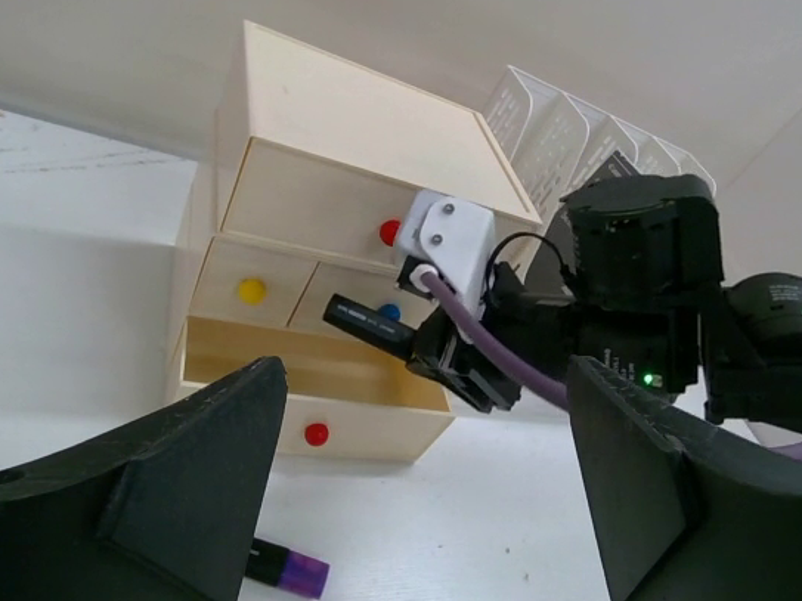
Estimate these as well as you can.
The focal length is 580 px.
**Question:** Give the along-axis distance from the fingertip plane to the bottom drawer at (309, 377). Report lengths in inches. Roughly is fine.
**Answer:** 8 inches

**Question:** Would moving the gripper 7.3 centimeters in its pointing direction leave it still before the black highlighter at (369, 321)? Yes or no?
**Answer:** yes

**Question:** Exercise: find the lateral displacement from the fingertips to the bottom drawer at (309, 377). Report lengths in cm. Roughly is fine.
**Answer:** 12 centimeters to the left

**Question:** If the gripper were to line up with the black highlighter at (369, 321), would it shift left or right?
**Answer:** left

